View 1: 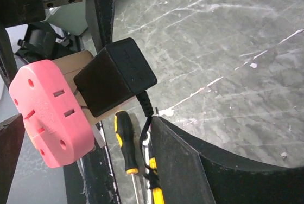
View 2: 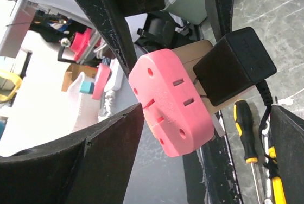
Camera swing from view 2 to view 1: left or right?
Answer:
right
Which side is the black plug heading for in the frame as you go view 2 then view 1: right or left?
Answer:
left
